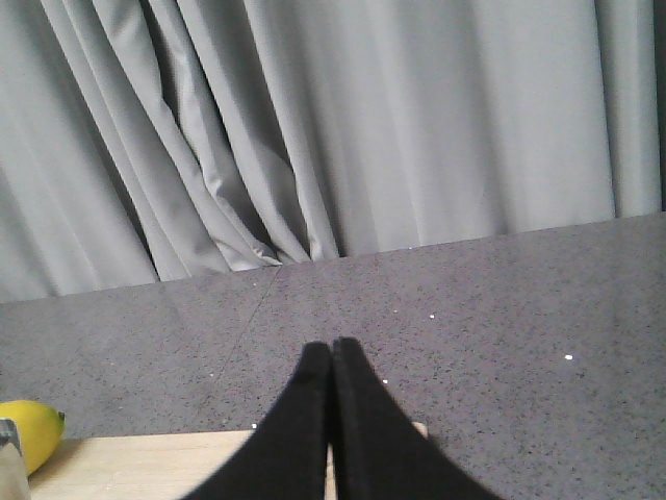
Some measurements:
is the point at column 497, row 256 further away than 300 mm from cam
yes

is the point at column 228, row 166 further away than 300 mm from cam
yes

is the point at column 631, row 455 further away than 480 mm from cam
no

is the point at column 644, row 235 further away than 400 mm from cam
yes

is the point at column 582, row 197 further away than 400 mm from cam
yes

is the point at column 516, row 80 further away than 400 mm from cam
yes

